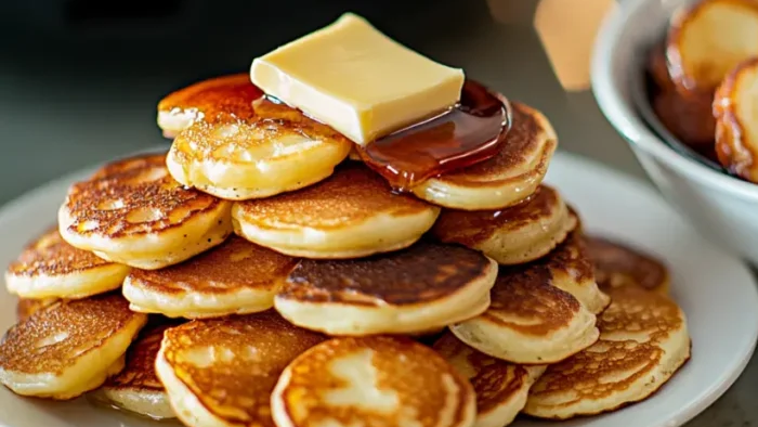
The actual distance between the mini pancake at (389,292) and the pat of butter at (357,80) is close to 5.2 cm.
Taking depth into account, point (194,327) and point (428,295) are 4.8 cm apart.
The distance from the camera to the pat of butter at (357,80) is 42.2 cm.
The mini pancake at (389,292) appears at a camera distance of 39.2 cm.
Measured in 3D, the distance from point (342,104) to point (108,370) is 7.1 cm.
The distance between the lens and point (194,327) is 40.2 cm.
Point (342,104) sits 41.3 cm from the camera.
